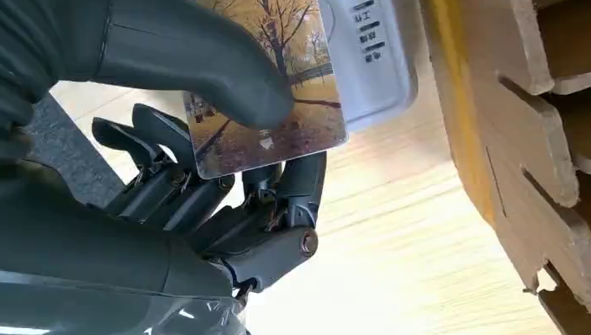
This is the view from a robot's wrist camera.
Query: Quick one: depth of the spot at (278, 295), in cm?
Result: 25.8 centimetres
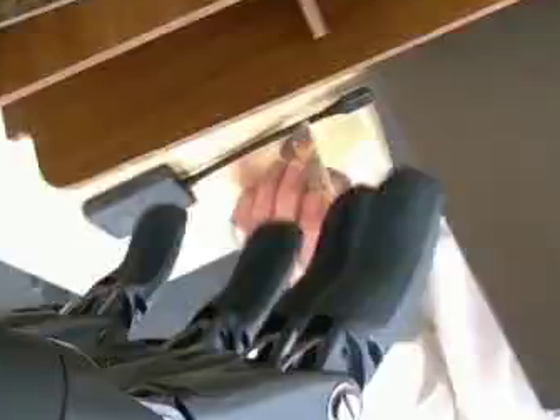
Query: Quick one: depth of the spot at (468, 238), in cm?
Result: 35.3 centimetres
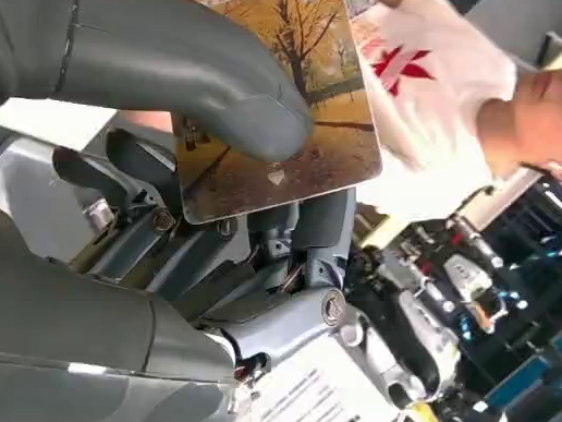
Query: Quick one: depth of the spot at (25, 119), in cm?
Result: 51.6 centimetres
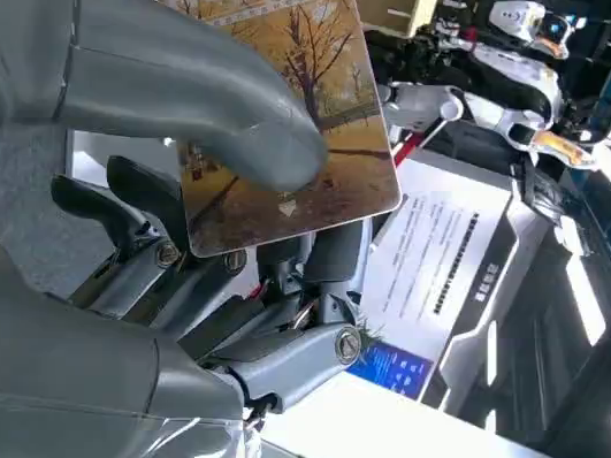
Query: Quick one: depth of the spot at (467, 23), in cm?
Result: 435.7 centimetres
